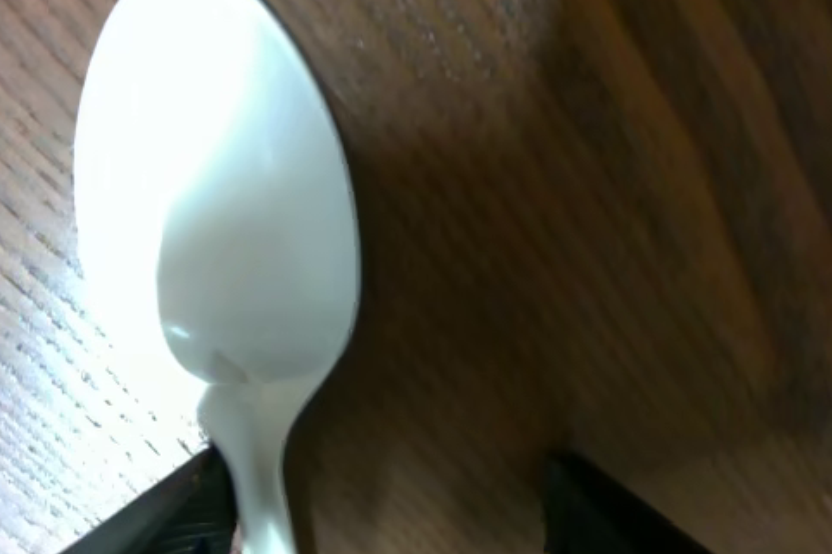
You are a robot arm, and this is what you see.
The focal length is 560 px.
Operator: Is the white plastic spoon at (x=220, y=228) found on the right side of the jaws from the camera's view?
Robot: No
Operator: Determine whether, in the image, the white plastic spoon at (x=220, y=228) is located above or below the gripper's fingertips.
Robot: Above
